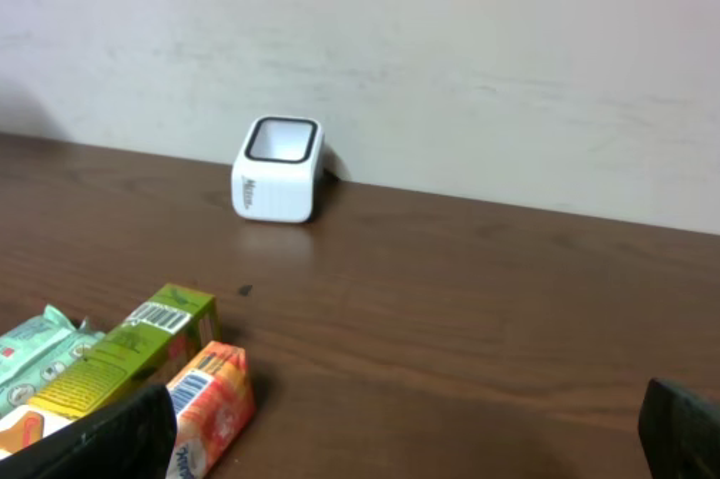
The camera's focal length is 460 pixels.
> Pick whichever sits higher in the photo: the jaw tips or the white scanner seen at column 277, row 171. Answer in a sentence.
The white scanner seen at column 277, row 171 is higher in the photo.
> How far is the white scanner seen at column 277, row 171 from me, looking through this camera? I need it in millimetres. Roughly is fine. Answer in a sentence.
The white scanner seen at column 277, row 171 is at a depth of 484mm.
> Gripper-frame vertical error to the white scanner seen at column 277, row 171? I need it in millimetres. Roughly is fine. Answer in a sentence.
For the arm to point straight at the white scanner seen at column 277, row 171, its up/down shift in the gripper's own frame is 51mm down.
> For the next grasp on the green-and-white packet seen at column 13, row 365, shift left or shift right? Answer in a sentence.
With respect to the fingers, the green-and-white packet seen at column 13, row 365 is located on the left.
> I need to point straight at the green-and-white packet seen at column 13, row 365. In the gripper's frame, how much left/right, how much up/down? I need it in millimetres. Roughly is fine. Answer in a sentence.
The sideways and vertical offset from the gripper's axis to the green-and-white packet seen at column 13, row 365 is 225mm to the left and 98mm down.
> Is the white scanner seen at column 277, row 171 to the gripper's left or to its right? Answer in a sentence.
To reach the white scanner seen at column 277, row 171, the hand has to go left.
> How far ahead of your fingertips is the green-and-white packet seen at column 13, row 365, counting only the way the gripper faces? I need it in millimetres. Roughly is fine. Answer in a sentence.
Moving straight along its axis, the tool tip reaches the level of the green-and-white packet seen at column 13, row 365 after 141mm.
